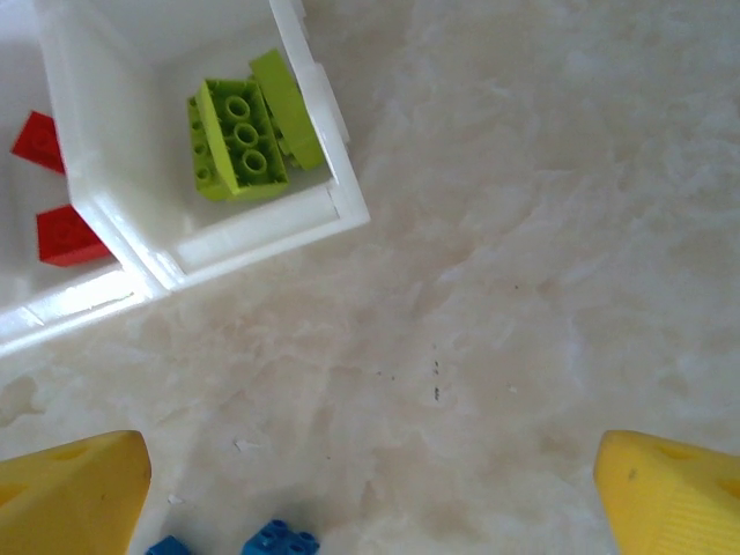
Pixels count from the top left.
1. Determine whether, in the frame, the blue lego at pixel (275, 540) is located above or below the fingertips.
below
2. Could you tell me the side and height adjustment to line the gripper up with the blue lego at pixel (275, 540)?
4.8 centimetres to the left, then 14.3 centimetres down
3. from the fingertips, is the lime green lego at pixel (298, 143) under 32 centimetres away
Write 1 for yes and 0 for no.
1
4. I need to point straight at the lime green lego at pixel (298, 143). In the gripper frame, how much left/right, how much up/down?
3.9 centimetres to the left, then 3.2 centimetres up
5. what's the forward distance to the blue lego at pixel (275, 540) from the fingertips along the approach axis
7.9 centimetres
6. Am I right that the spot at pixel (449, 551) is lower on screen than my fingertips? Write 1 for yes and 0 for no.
1
